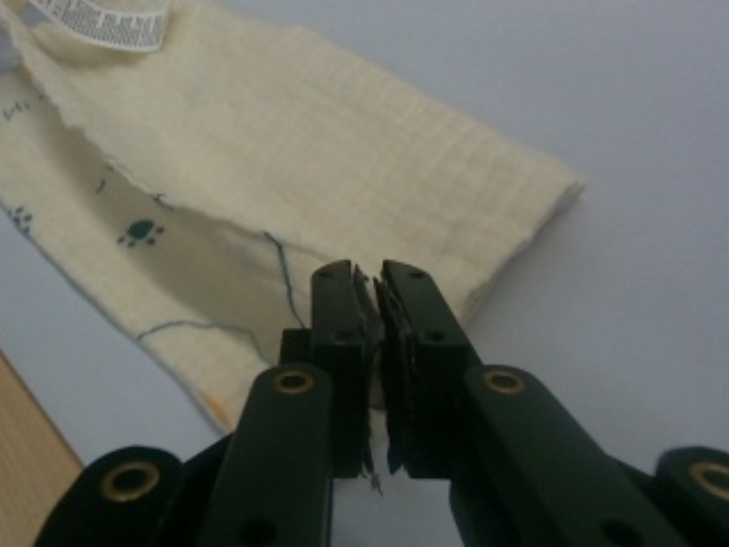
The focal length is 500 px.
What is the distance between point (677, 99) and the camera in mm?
205

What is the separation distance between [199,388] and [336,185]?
0.09 meters

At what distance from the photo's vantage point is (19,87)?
25.8cm

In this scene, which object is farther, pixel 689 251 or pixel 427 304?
pixel 689 251

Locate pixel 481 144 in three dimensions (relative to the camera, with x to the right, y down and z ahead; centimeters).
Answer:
(4.6, -5.1, 20.0)

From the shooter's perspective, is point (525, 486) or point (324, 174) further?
point (324, 174)

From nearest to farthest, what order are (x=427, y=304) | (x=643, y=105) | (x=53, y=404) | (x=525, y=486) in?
(x=525, y=486)
(x=427, y=304)
(x=53, y=404)
(x=643, y=105)

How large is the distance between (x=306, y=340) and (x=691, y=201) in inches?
6.16

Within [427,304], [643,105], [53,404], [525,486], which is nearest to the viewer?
[525,486]

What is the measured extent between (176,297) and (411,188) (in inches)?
3.83

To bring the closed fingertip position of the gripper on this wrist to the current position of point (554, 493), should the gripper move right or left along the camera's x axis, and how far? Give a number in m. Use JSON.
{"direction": "right", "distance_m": 0.020}

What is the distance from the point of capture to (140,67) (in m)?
0.26

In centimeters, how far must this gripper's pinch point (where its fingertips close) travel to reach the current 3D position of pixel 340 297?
2.0

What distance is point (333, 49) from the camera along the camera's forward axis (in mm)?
241

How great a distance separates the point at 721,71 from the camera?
0.21 m

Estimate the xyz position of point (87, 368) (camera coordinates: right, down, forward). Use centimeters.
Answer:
(-9.7, 3.3, 16.6)

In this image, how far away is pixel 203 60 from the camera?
0.25 metres

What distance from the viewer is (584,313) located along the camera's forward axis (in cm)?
16.4

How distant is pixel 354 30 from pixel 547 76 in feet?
0.33

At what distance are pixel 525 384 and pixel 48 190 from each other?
224 mm

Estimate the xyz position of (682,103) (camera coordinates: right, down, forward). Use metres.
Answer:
(0.124, -0.067, 0.203)

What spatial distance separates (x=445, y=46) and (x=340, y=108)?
64 mm

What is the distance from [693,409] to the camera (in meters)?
0.15

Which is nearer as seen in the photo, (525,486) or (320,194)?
(525,486)

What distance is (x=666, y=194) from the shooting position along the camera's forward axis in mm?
182

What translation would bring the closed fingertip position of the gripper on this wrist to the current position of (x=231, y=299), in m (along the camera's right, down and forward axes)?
(-0.047, 0.003, 0.060)

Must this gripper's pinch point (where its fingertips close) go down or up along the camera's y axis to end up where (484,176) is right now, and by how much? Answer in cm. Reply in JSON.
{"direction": "up", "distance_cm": 4.3}
